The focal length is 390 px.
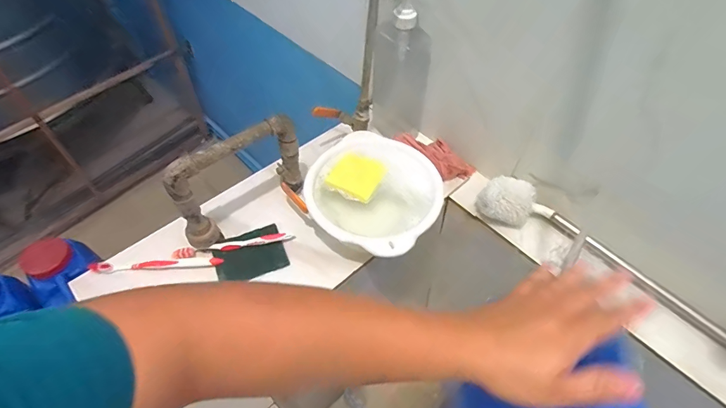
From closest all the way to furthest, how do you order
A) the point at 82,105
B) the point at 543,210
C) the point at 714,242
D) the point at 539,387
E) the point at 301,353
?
the point at 301,353 → the point at 539,387 → the point at 714,242 → the point at 543,210 → the point at 82,105

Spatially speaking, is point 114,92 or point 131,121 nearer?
point 114,92

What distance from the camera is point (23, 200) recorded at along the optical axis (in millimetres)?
1562

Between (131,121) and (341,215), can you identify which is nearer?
(341,215)

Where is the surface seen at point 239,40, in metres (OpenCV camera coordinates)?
(-0.472, -0.622, 1.496)

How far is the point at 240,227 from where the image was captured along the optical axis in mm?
635

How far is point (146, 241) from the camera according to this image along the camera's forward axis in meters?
0.617

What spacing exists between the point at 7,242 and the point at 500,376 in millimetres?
2016

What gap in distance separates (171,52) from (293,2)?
2.029ft

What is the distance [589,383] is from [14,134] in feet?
5.797

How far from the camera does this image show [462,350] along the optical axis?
31.9cm

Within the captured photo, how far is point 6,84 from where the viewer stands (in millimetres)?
1307

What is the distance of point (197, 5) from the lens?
1343 mm

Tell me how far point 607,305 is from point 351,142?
1.387 ft

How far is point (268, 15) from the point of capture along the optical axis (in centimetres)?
140.1

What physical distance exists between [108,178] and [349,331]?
185.6 centimetres

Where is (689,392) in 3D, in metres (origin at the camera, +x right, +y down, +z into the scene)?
(0.524, 0.302, 0.629)

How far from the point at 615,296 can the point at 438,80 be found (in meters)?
0.445

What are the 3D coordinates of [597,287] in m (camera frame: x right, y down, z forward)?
(0.212, 0.075, 0.355)

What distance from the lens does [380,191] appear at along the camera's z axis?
60.3 cm

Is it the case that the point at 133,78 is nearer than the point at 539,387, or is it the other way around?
the point at 539,387

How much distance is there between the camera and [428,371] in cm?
31.7

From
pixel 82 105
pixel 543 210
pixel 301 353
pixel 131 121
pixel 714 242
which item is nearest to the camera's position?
pixel 301 353
